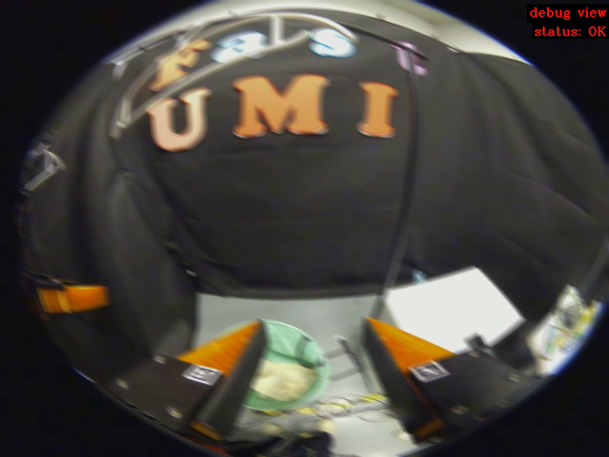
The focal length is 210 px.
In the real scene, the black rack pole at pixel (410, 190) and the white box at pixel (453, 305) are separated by 53 cm, point to point.
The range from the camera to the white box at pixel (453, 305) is 53 cm.
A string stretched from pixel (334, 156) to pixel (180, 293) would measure 121 cm.
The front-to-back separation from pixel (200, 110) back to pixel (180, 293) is 41 cm.
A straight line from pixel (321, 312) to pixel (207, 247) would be 81 cm long.
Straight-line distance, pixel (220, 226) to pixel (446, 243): 133 cm.
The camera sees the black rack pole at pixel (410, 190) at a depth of 36 cm.
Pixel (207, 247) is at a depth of 101 cm.
